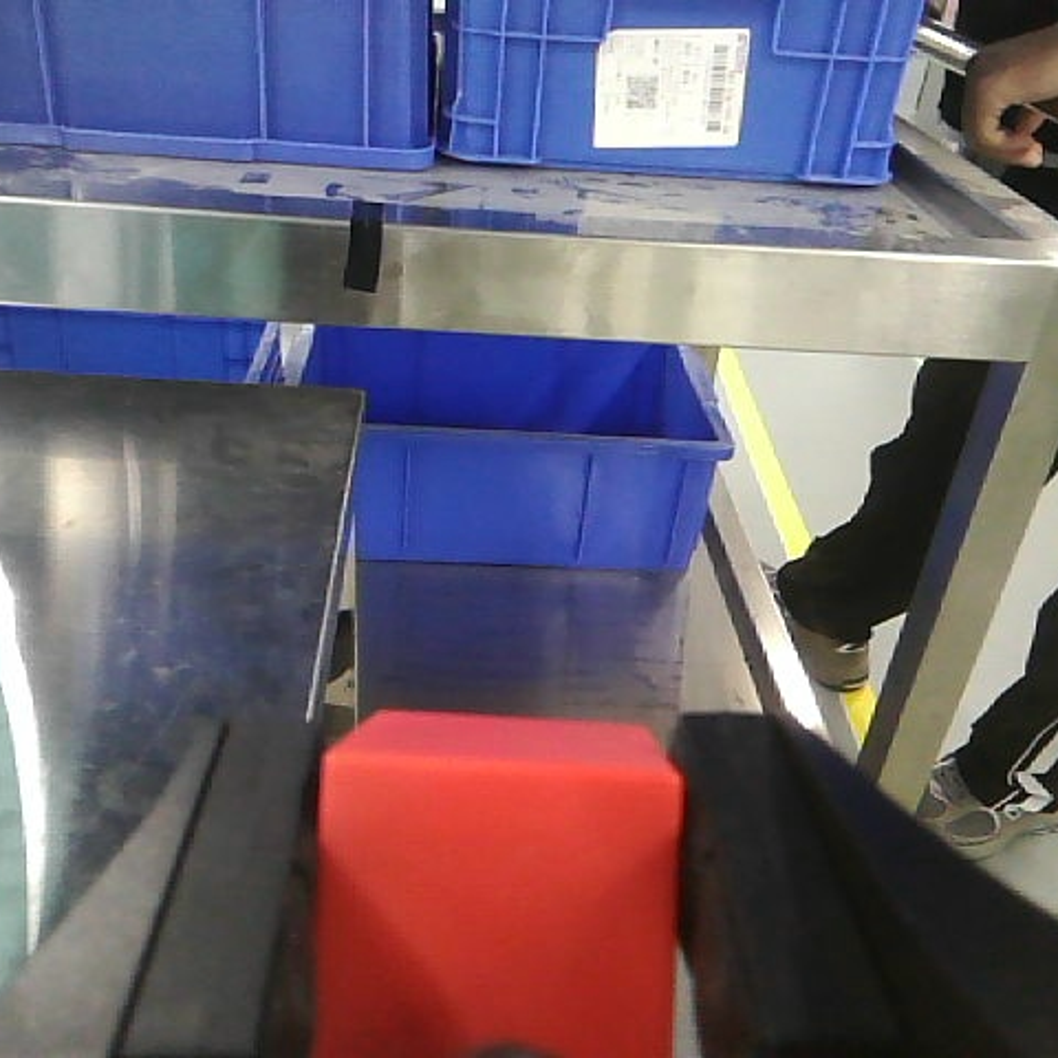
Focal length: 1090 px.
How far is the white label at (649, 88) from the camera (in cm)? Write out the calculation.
Actual size ≈ 9.7 cm
Edges: (596, 88), (743, 88)
Size in the image = 743 − 596 = 147 px
Distance = focal length × actual size ÷ size in the image = 1090 × 9.7 ÷ 147 = 71.9 cm
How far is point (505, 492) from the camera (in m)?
1.154
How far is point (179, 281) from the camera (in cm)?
57.7
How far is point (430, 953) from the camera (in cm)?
9.7
